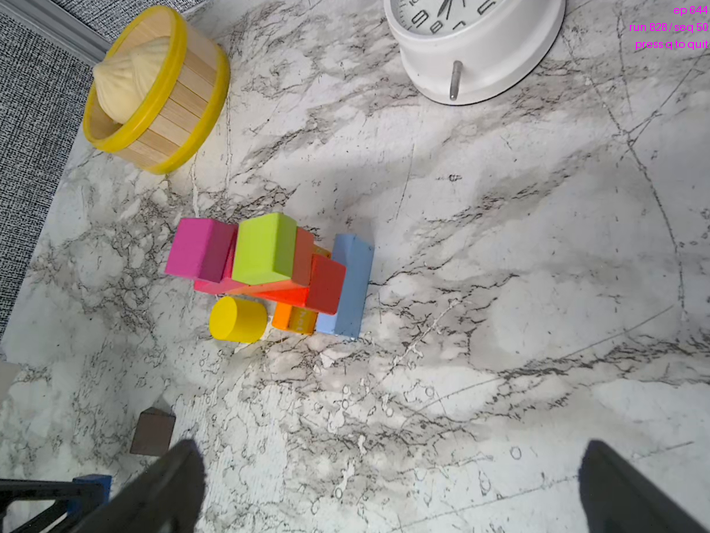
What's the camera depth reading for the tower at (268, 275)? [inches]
~7.9 inches
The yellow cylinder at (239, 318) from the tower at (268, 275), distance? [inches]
~4.2 inches
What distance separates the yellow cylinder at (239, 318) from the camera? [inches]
~11.5 inches
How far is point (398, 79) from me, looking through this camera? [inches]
~11.8 inches
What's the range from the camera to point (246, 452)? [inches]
~11.6 inches
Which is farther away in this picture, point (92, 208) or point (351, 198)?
Point (92, 208)
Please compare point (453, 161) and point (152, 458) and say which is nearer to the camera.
Point (453, 161)
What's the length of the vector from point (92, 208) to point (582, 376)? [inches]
~23.5 inches
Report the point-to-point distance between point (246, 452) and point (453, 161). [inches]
~9.5 inches
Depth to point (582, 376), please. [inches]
~7.2 inches
